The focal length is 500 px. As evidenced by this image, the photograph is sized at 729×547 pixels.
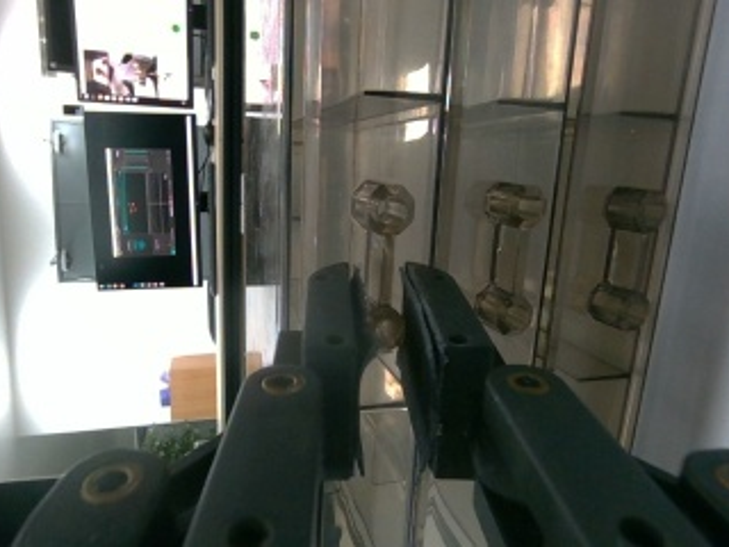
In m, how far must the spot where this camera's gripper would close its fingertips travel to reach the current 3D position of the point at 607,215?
0.056

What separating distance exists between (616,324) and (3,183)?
440.7cm

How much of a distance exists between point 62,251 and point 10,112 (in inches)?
42.28

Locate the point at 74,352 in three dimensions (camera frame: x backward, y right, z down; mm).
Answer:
(-3866, -2373, 643)

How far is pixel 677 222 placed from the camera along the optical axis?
0.448ft

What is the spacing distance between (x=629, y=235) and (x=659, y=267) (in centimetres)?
1.6

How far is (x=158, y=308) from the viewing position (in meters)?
3.950

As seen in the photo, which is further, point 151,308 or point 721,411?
point 151,308

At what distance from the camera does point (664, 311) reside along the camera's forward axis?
0.141m

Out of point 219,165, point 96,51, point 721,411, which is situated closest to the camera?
point 721,411

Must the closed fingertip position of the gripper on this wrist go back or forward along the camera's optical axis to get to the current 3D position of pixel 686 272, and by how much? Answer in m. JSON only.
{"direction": "forward", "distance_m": 0.021}

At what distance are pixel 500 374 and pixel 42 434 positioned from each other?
193.14 inches

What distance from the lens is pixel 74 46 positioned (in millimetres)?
1447

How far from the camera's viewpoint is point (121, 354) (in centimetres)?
396.4

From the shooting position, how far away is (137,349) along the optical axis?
3.985 meters

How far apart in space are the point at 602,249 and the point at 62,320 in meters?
4.447

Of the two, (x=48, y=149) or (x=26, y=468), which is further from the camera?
(x=26, y=468)

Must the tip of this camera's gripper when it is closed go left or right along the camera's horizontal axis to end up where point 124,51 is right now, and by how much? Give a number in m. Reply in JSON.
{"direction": "left", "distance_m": 0.751}

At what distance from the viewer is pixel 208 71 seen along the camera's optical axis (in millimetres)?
1546

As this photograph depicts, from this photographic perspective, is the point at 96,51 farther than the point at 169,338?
No

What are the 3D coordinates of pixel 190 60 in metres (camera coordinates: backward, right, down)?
(-1.544, -0.560, -0.683)

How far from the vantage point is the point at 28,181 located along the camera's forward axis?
3.536 metres

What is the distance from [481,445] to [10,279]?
4.512m

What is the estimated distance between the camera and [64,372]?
12.738 ft

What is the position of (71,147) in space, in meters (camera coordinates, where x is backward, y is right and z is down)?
(-3.586, -2.220, -0.959)

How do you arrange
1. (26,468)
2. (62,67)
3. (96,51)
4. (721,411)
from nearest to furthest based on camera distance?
(721,411)
(96,51)
(62,67)
(26,468)

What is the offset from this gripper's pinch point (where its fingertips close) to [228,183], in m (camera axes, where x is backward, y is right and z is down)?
(-1.129, -0.349, -0.237)
